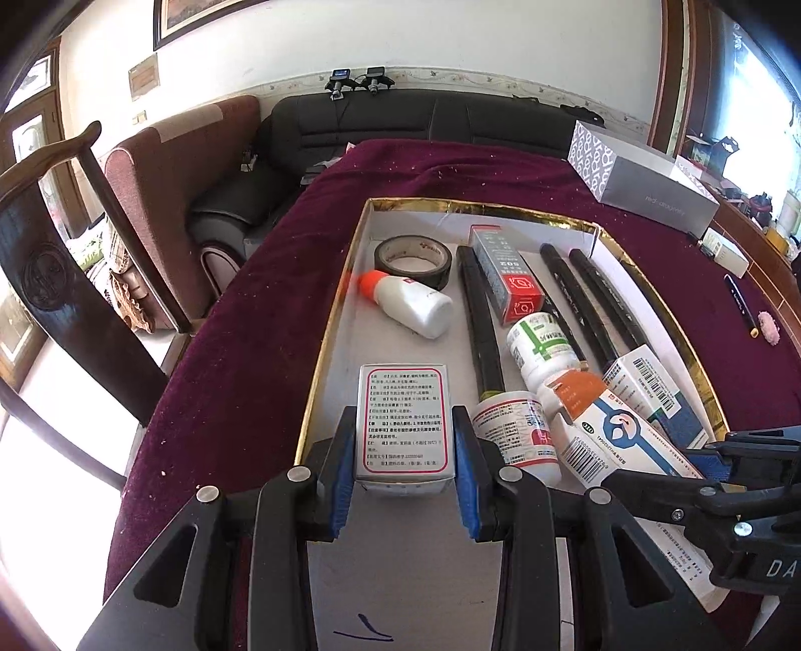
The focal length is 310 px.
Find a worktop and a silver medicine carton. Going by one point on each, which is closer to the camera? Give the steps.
Worktop: at (241, 351), depth ≈ 17.5 cm
Silver medicine carton: at (403, 424), depth ≈ 10.1 cm
Compare the depths: 10.1 < 17.5
Closer to the camera: silver medicine carton
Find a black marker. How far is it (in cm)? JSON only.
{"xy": [481, 326], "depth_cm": 18.0}
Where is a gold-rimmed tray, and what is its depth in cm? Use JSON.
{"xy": [328, 341], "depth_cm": 13.3}
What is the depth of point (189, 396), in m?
0.151
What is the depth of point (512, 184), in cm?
39.4
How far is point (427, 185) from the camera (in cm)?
33.7
